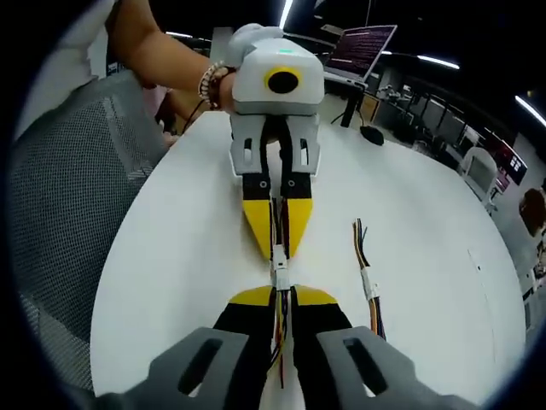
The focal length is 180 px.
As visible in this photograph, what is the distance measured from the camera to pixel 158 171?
22.0 cm

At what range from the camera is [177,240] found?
0.504 ft

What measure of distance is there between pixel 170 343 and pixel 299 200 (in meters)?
0.157

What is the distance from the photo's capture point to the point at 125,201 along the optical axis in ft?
0.637

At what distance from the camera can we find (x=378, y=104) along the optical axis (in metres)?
3.518

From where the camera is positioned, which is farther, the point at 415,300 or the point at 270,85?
the point at 415,300

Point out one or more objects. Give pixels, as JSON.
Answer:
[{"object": "open laptop", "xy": [363, 49]}]

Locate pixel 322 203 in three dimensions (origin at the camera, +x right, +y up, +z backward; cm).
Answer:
(5.4, 0.5, -22.4)

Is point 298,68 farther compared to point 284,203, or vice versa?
point 284,203

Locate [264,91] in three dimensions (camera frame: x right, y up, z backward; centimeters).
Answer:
(-1.2, 9.0, -11.8)

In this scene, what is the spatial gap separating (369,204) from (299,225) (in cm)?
15.4

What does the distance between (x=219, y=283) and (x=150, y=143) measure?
257 mm

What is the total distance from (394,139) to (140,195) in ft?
15.119

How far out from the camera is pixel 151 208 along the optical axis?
0.568ft

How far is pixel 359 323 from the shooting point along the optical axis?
0.123 m

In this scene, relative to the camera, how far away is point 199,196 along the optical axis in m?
0.200

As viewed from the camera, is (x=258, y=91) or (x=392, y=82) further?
(x=392, y=82)

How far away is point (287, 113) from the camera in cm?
14.8
